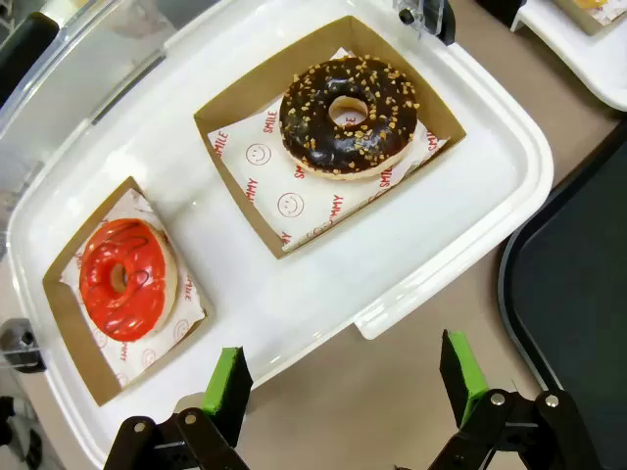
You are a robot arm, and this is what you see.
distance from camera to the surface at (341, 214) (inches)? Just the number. 9.2
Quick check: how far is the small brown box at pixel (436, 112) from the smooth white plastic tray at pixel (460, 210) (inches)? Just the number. 2.7
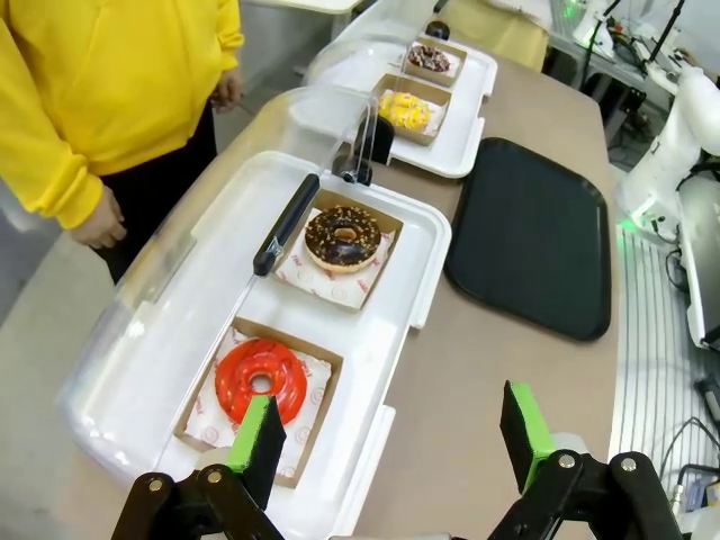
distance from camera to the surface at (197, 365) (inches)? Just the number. 16.4
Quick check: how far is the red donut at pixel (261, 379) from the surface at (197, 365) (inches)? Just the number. 3.3
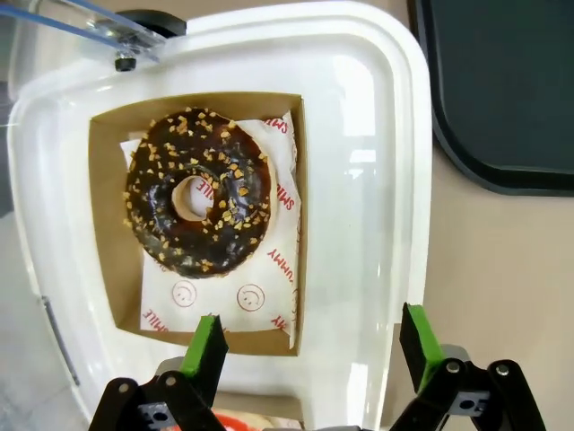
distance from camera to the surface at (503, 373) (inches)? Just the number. 3.2
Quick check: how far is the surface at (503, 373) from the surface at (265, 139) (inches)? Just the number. 6.4
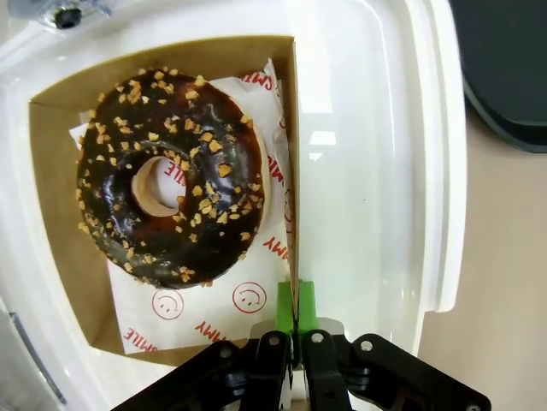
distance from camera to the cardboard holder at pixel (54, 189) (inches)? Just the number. 5.1
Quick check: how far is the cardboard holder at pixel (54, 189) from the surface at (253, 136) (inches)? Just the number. 4.2
